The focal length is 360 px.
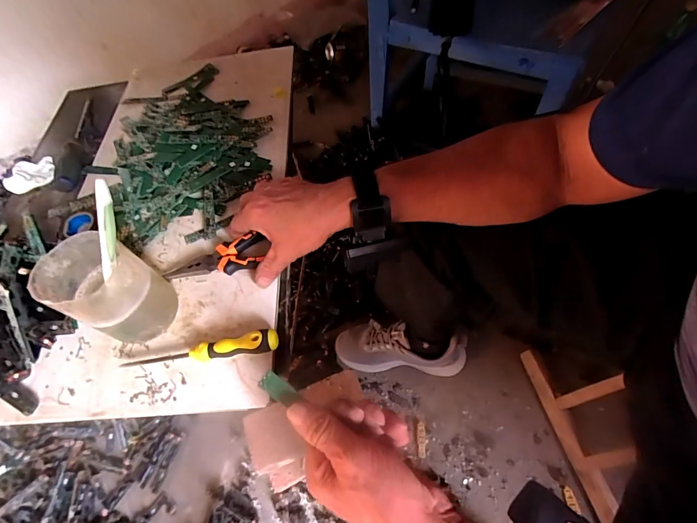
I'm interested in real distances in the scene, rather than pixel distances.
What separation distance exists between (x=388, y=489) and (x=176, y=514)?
0.663 metres

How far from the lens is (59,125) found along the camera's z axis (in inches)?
27.09

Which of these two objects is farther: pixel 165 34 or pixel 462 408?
pixel 165 34

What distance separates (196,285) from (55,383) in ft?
0.529

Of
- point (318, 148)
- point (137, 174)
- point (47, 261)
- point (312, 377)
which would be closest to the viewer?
point (47, 261)

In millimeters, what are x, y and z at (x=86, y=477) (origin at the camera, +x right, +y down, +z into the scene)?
(-508, 419, 703)

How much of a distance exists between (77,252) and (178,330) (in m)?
0.116

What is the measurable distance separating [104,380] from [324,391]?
1.237 ft

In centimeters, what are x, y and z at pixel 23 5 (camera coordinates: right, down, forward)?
(-80.6, -63.4, 89.9)

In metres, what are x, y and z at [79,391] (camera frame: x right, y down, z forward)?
(-0.262, 0.127, 0.353)

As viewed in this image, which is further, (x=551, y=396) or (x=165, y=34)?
(x=165, y=34)

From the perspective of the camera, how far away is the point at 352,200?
327 mm

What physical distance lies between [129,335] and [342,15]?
1219 mm

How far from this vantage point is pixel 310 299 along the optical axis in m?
0.854

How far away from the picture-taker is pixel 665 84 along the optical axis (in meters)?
0.234

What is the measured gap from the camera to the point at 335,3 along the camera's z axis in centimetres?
114.5

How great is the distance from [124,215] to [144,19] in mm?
954

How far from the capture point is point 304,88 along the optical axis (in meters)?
1.171

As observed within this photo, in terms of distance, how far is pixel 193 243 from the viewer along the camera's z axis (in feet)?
1.421

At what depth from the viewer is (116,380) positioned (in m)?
0.355

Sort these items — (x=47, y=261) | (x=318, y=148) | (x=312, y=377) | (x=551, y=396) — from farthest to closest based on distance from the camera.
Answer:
(x=318, y=148), (x=312, y=377), (x=551, y=396), (x=47, y=261)

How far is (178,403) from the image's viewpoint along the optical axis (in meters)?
0.339

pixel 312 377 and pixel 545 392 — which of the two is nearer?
pixel 545 392
